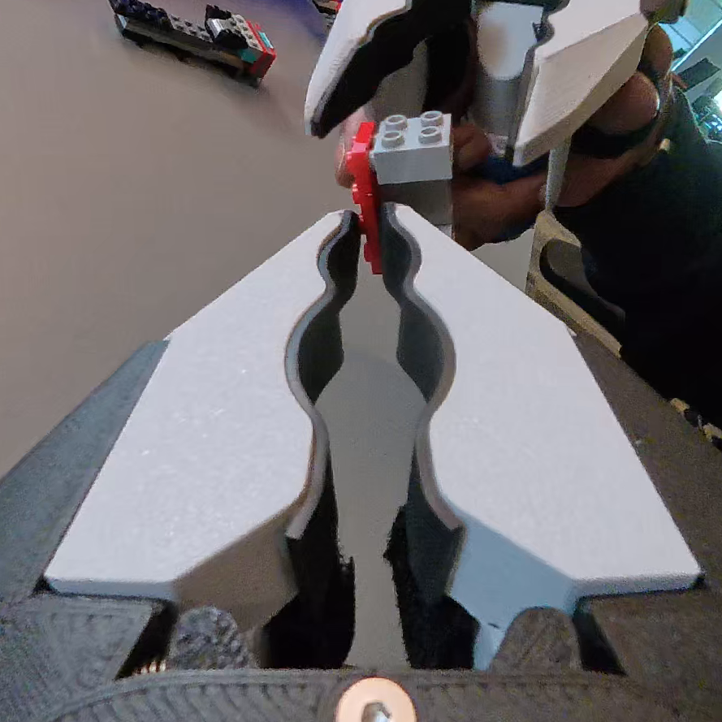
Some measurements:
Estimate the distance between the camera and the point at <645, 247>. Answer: 12.3 in
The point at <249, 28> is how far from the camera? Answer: 14.3 in
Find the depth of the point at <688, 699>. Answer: 2.3 in
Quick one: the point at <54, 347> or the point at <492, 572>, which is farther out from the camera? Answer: the point at <54, 347>
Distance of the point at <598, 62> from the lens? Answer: 5.7 in
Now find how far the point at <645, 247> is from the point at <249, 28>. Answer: 10.0 in
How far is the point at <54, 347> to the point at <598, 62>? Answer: 6.7 in
